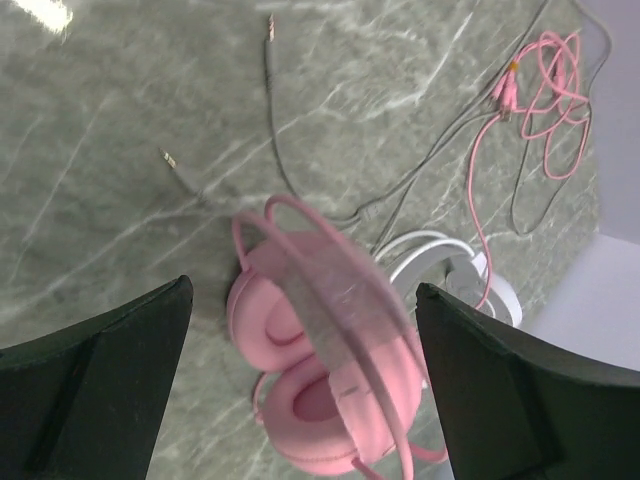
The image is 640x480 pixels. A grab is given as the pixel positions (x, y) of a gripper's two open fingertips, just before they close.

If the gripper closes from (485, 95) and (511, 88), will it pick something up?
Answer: Yes

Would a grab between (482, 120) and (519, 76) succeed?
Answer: Yes

